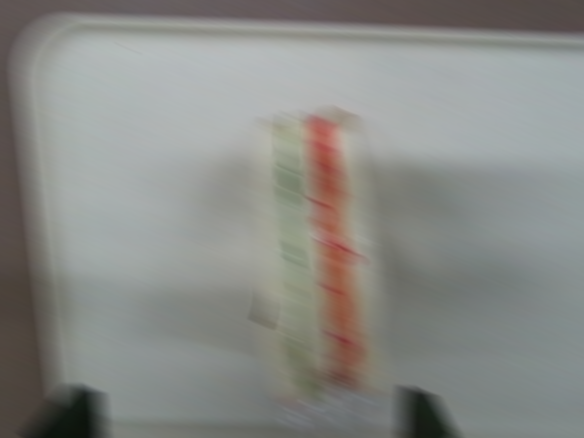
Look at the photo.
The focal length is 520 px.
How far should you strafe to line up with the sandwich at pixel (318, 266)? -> 23 millimeters right.
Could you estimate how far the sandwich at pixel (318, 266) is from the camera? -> 234 millimeters.
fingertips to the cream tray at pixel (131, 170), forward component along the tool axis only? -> 141 millimeters.
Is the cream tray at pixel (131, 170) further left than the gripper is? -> Yes.
